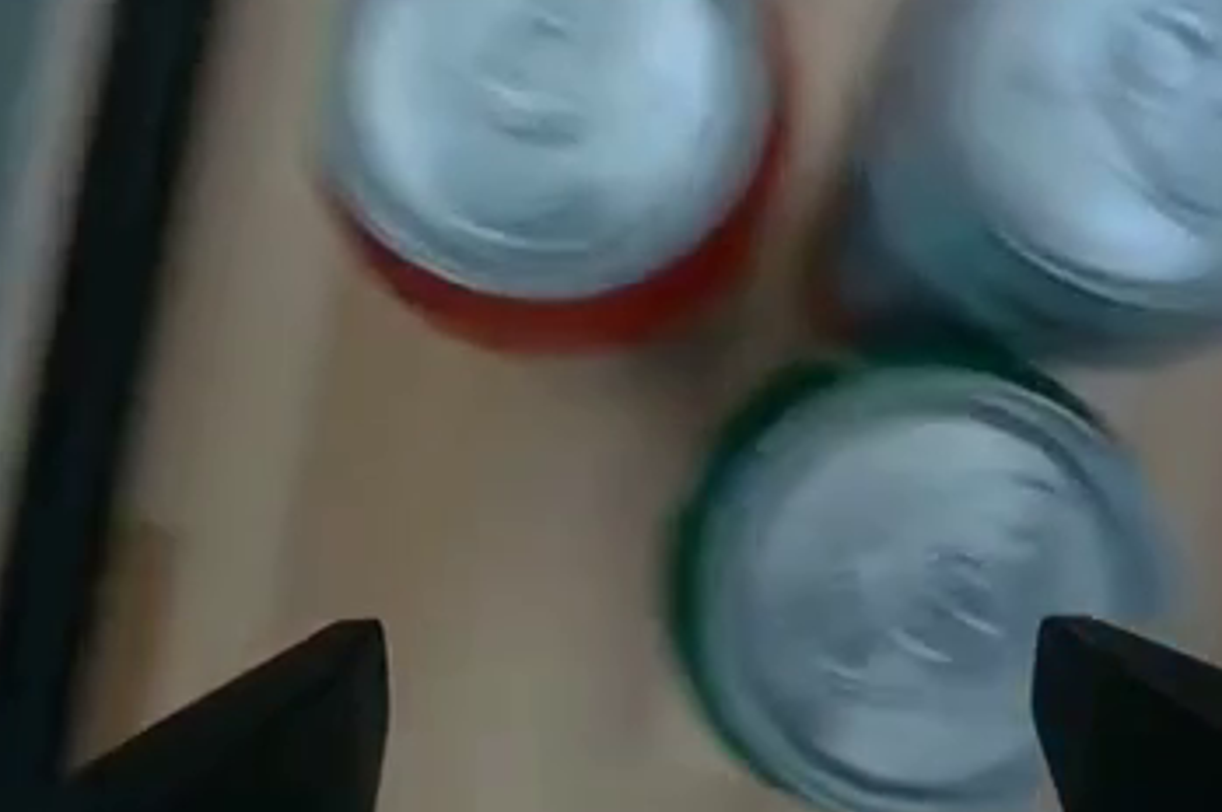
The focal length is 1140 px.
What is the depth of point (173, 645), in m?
0.266
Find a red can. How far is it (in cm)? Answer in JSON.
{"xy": [558, 78], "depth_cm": 12.9}
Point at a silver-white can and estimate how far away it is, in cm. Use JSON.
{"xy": [1150, 78], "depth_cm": 12.7}
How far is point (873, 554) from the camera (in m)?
0.131
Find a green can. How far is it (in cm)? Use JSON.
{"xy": [922, 593], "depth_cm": 13.0}
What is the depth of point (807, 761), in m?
0.133
